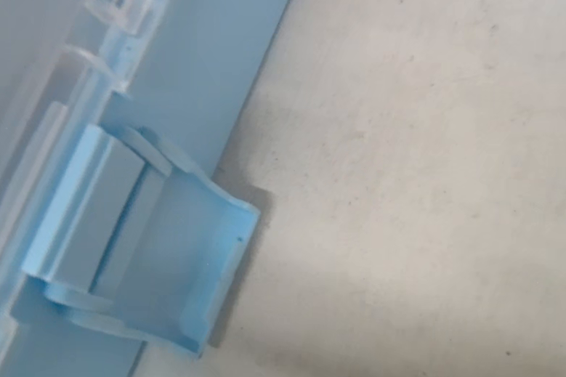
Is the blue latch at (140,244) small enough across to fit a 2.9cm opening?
no
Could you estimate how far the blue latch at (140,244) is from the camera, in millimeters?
The camera is 128mm from the blue latch at (140,244).
